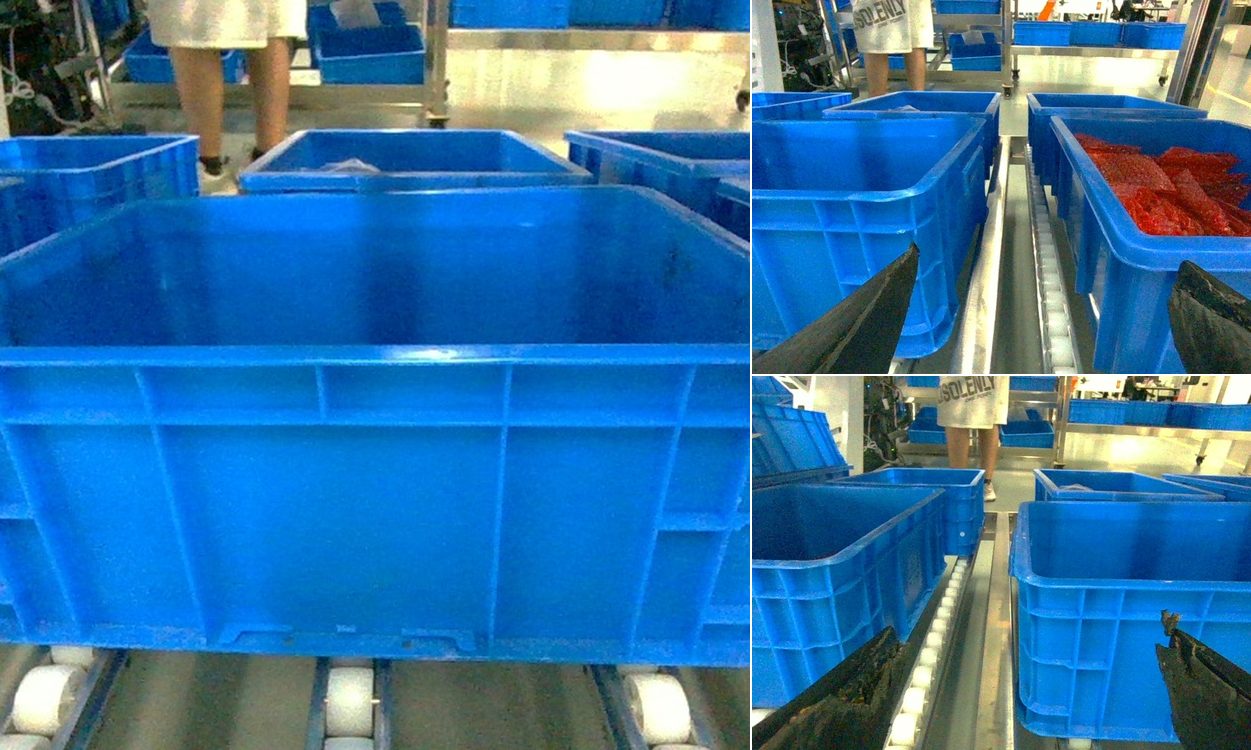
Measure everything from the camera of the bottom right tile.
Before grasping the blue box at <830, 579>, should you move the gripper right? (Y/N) N.
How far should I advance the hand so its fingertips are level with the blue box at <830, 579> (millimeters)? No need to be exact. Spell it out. One hundred thirty-two millimetres.
